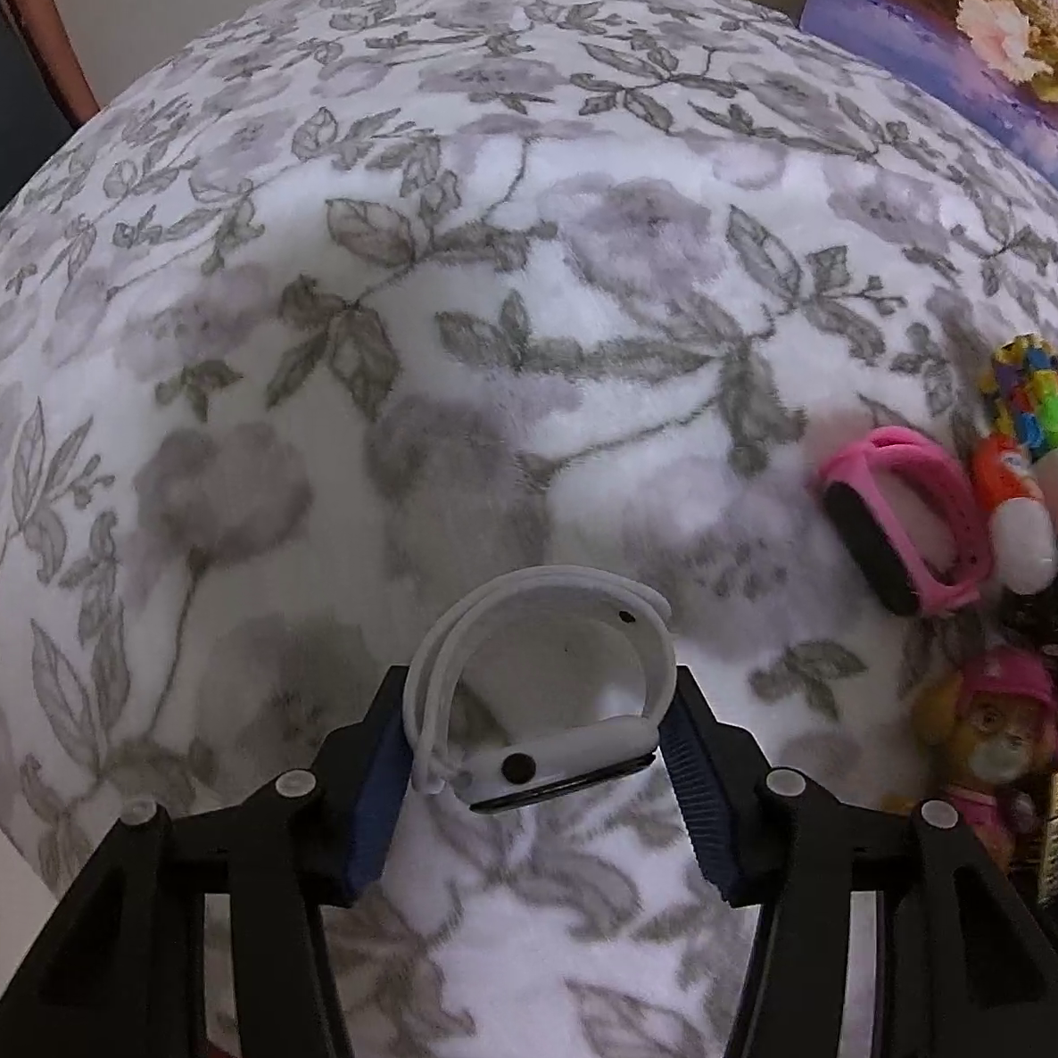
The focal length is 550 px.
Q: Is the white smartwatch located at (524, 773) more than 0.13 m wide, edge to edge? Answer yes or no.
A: No.
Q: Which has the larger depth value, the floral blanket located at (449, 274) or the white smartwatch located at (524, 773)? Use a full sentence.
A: When the floral blanket located at (449, 274) and the white smartwatch located at (524, 773) are compared by camera distance, the farther is the floral blanket.
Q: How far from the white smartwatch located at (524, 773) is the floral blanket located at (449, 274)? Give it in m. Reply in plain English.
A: Straight-line distance, the floral blanket located at (449, 274) to the white smartwatch located at (524, 773): 0.150 m.
